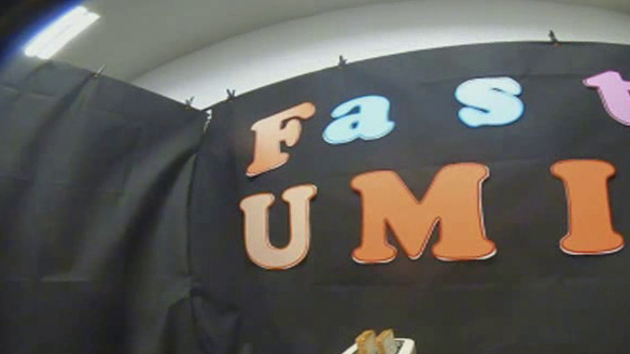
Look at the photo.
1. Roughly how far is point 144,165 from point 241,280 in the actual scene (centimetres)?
About 58.8 cm.
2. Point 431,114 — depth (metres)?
Maybe 0.944 m.
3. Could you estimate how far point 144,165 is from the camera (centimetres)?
Depth: 117.4 cm.
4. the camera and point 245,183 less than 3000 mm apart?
Yes.
